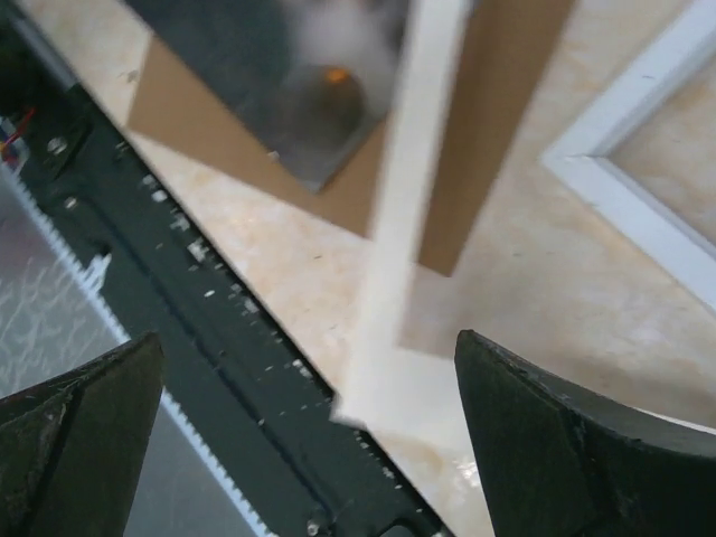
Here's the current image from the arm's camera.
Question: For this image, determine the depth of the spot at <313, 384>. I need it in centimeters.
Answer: 35.6

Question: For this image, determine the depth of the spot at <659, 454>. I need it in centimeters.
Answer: 6.4

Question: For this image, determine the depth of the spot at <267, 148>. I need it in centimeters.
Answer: 35.5

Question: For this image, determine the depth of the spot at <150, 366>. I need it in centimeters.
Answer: 12.9

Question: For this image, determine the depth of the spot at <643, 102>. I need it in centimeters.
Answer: 25.7

